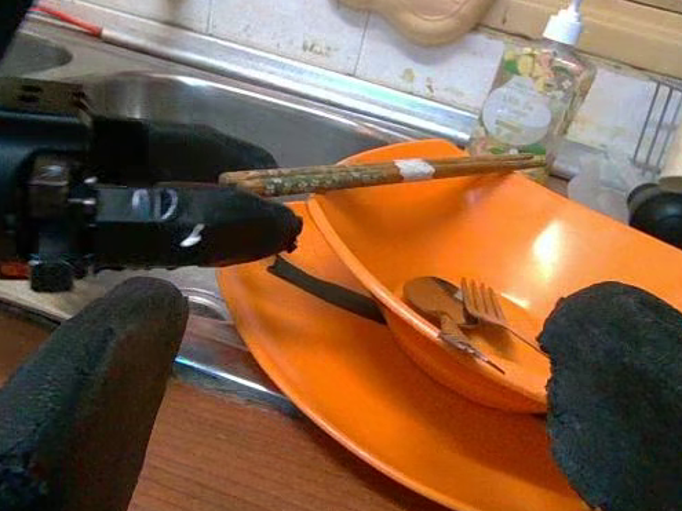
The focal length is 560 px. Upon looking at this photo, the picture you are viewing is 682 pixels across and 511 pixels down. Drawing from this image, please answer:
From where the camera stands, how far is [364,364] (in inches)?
9.24

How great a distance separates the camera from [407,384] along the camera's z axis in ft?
0.76

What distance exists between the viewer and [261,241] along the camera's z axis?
18.6cm

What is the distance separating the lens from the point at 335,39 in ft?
2.03

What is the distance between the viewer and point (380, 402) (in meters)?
0.22

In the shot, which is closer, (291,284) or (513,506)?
(513,506)

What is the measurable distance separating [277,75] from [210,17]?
11.4 centimetres

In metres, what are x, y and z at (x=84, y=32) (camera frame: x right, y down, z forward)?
(-0.303, -0.264, 0.640)

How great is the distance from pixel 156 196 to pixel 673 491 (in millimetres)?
144

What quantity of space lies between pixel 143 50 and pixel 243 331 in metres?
0.53

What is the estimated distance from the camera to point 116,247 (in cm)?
16.5

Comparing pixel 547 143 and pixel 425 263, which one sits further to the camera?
pixel 547 143

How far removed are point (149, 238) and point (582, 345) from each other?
125mm

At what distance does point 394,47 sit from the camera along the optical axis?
608 millimetres

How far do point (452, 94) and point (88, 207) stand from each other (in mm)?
523

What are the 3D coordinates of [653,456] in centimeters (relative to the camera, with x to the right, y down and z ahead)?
(4.1, 2.6, 7.4)

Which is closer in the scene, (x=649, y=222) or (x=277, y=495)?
(x=277, y=495)

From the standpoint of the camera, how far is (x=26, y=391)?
0.06 m

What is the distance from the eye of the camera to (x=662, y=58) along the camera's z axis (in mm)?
561

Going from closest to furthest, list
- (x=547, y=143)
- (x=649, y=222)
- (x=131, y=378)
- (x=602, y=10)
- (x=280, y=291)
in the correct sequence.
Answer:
(x=131, y=378)
(x=280, y=291)
(x=649, y=222)
(x=547, y=143)
(x=602, y=10)

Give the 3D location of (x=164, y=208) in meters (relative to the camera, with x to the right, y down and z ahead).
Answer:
(-0.053, -0.014, 0.166)

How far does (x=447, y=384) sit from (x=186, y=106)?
0.46 meters

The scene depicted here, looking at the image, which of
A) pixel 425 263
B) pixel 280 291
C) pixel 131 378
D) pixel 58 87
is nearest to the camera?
pixel 131 378
